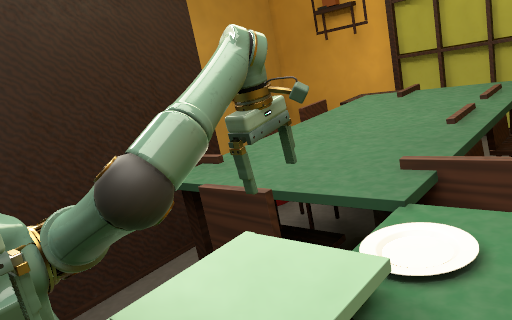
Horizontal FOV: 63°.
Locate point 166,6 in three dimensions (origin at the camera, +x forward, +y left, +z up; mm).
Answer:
(2888, 622, 1067)

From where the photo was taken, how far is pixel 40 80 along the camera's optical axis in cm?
228.8

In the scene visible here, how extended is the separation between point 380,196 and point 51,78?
1936mm

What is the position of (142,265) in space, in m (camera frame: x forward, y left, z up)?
(2.776, 0.758, -0.705)

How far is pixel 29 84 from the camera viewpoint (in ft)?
7.37

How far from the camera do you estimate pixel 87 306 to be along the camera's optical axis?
2.50m

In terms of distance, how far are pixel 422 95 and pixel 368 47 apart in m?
2.17

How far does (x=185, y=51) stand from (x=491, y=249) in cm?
253.2

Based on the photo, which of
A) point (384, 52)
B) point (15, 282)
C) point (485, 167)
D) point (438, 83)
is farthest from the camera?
point (384, 52)

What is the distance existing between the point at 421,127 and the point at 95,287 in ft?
6.85

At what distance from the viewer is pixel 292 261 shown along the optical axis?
0.89 metres

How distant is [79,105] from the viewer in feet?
8.04

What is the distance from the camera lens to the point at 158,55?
2.85 m

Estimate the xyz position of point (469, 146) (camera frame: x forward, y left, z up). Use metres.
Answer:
(1.696, -0.871, 0.055)

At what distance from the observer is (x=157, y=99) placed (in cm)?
284.5

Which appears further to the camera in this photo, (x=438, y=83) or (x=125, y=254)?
(x=438, y=83)

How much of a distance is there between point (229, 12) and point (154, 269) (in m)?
3.51

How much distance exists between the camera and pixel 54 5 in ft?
7.67

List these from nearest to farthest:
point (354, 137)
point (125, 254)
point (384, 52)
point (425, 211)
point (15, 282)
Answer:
point (15, 282)
point (425, 211)
point (354, 137)
point (125, 254)
point (384, 52)

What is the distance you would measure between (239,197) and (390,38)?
3801mm

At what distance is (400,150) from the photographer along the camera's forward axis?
1751mm

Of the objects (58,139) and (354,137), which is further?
(58,139)

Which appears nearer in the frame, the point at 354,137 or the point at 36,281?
the point at 36,281
